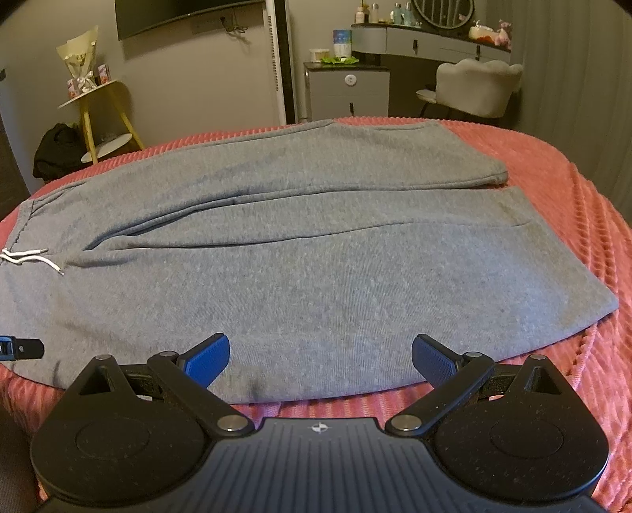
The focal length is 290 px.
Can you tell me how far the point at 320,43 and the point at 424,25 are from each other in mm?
643

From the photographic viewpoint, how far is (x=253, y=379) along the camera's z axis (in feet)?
0.625

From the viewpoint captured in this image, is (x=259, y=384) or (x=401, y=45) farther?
(x=401, y=45)

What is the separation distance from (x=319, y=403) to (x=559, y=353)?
0.217 m

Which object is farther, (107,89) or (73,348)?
(107,89)

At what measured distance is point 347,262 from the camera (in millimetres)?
262

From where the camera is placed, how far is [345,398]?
19.0 centimetres

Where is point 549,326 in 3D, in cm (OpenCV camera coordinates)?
(20.8, 5.2, 20.7)

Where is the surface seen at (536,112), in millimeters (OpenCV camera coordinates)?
(1113, -814, 1064)

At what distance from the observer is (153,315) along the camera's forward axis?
0.218m

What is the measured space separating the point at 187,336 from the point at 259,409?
0.082 meters

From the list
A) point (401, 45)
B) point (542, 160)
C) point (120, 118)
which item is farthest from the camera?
point (120, 118)

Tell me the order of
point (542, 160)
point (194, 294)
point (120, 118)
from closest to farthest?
point (194, 294) → point (542, 160) → point (120, 118)

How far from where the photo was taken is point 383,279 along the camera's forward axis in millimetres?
248

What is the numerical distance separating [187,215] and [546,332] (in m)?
0.382

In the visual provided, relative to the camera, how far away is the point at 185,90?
1.508 metres

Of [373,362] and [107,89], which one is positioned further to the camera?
[107,89]

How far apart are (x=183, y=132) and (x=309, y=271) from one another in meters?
1.955

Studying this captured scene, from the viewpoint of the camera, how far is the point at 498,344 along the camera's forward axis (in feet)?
0.658

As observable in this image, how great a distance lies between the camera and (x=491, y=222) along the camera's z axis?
29.9 cm

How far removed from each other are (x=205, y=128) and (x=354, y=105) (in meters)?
1.036

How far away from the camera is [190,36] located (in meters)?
1.262

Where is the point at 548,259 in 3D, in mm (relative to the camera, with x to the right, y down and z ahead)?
(253, -10, 260)
